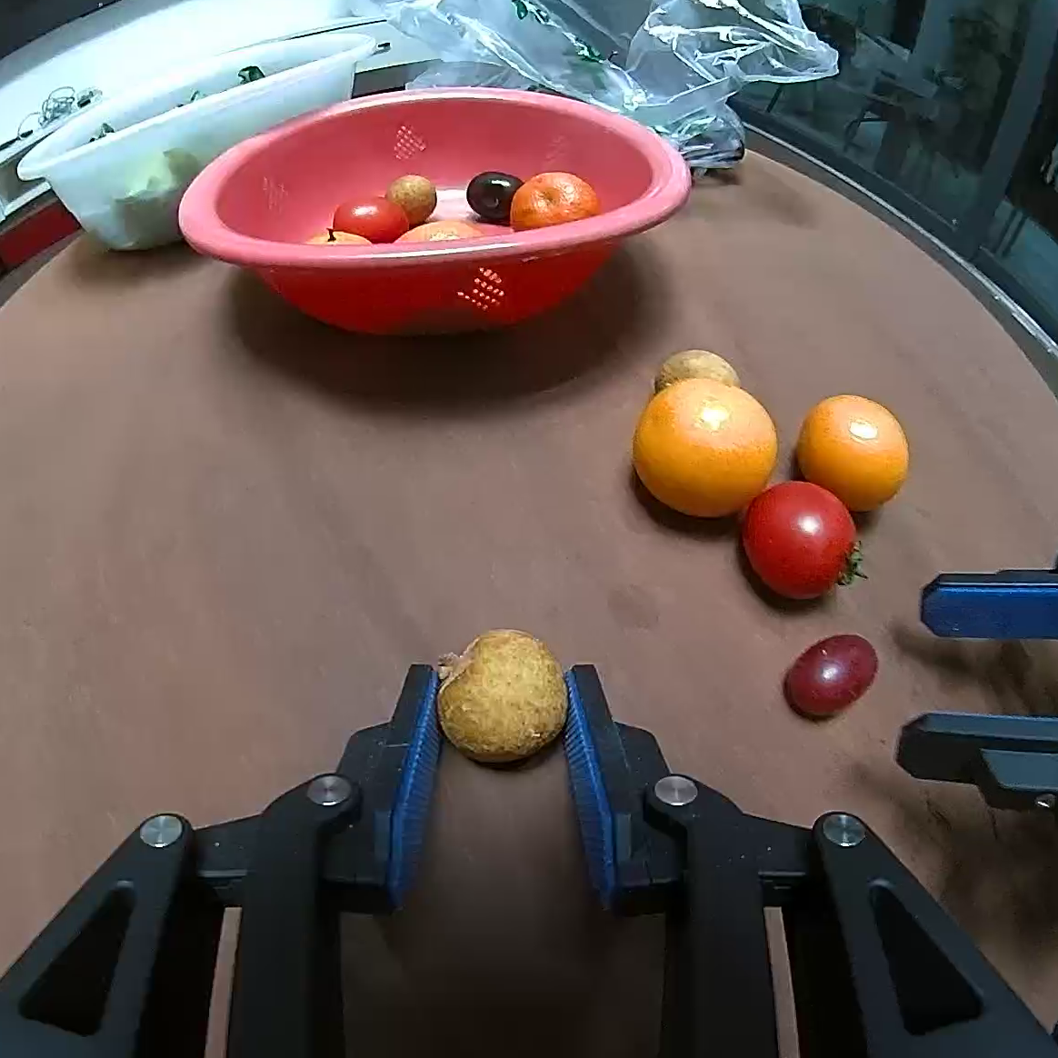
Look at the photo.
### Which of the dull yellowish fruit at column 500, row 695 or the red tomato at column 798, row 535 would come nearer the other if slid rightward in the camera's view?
the dull yellowish fruit

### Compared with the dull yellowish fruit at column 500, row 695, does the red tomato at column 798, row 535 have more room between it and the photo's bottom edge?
yes

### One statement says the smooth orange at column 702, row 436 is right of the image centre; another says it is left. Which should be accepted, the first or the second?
the first

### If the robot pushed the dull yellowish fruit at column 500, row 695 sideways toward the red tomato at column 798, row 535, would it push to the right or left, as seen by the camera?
right

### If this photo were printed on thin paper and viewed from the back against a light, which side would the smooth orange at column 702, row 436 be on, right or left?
left

